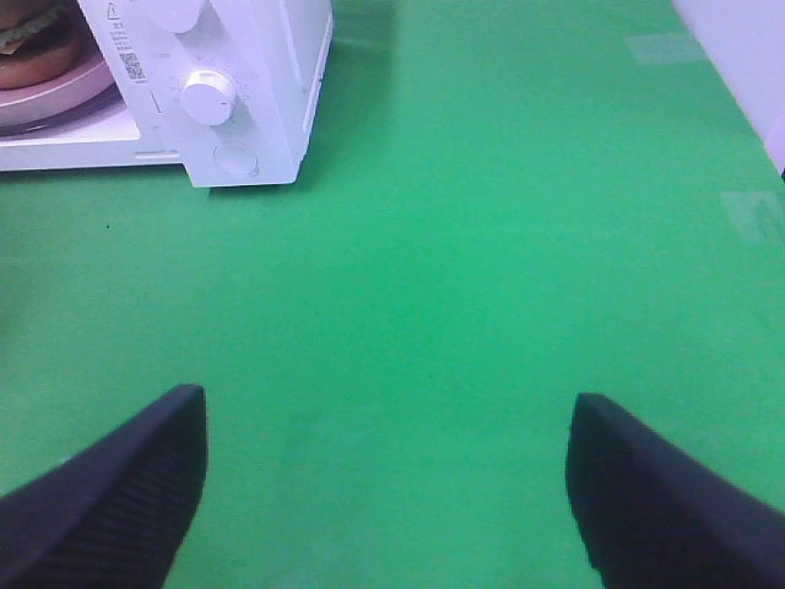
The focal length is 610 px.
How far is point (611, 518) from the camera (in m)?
0.103
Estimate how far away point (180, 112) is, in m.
0.469
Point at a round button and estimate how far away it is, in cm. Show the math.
Location: (209, 97)
Opposite edges: (197, 120), (220, 74)
Span in pixels = √((220 - 197)² + (120 - 74)²) = 51 px
Actual span ≈ 3.8 cm
Distance from the camera = focal length × actual span / span in pixels = 610 × 3.8 / 51 = 45.5 cm
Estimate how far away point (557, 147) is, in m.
0.553
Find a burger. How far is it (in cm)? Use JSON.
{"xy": [39, 36], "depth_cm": 58.0}
